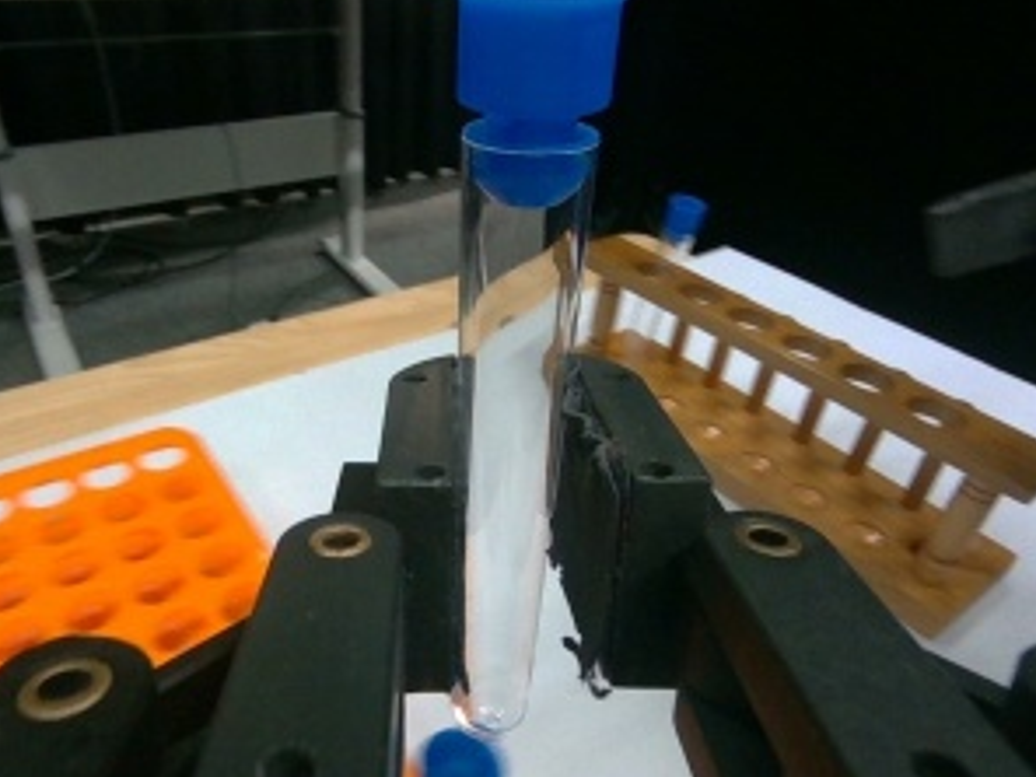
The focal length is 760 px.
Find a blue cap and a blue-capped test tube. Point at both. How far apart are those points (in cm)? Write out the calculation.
Blue cap: pixel (460, 761), depth ~ 14.3 cm
Blue-capped test tube: pixel (537, 26), depth ~ 5.7 cm
Difference across the image ~ 9.7 cm
Depth difference = 14.3 - 5.7 = 8.6 cm
Total distance = sqrt(difference across the image**2 + depth difference**2) = sqrt(9.7**2 + 8.6**2) = 13.0 cm
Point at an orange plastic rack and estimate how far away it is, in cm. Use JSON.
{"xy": [99, 544], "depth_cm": 27.3}
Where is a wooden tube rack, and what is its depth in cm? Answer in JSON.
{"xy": [918, 551], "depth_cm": 33.9}
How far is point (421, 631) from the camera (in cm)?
8.3
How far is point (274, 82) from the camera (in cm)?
208.6
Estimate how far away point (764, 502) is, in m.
0.367
